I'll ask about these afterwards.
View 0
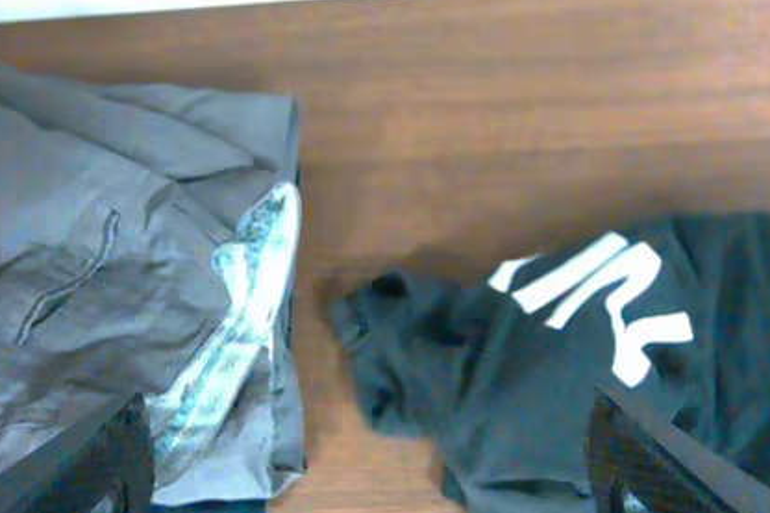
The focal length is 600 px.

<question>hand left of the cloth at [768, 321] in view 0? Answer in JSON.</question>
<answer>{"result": true}</answer>
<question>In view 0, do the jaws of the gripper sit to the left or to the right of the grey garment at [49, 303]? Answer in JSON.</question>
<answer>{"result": "right"}</answer>
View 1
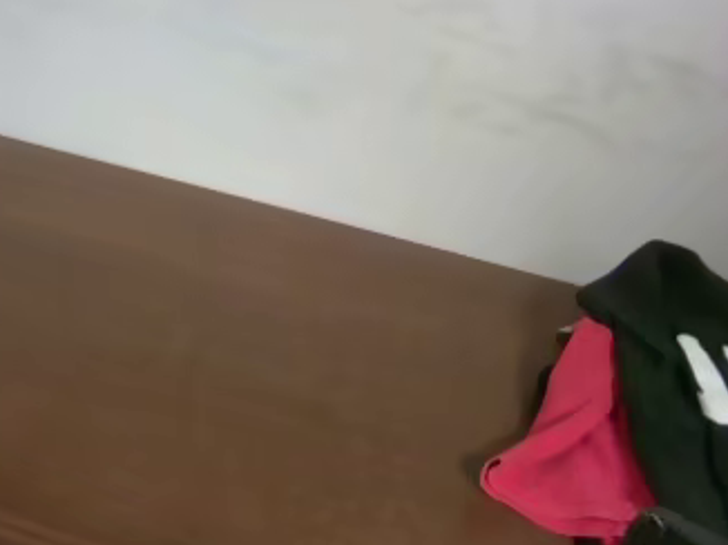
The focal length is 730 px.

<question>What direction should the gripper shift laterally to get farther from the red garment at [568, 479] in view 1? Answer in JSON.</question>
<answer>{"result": "left"}</answer>
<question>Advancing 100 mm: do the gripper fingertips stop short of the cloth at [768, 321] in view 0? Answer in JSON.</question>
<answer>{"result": true}</answer>
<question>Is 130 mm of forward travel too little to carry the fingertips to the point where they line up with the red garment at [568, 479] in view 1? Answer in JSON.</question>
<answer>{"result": true}</answer>
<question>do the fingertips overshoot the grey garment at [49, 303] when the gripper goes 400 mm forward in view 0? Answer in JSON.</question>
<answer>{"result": true}</answer>
